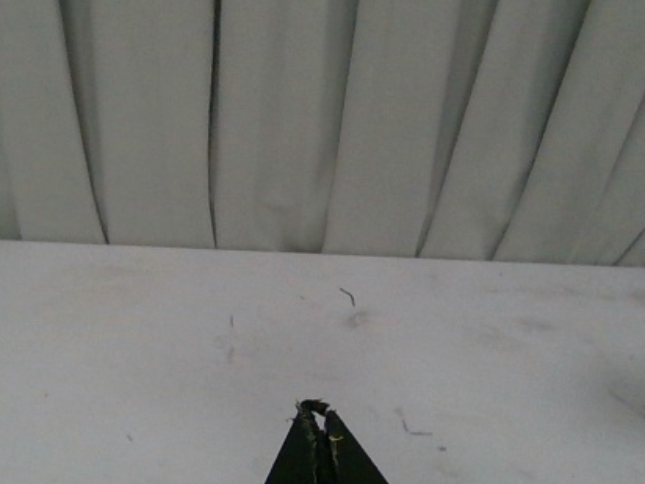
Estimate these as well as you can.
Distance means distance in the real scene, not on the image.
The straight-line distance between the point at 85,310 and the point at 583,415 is 44.8 cm.
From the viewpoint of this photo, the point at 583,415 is 52.5 cm away.
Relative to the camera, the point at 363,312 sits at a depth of 62.1 cm.
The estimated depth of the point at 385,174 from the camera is 65.7 cm.
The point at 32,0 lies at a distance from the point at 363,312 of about 41.6 cm.
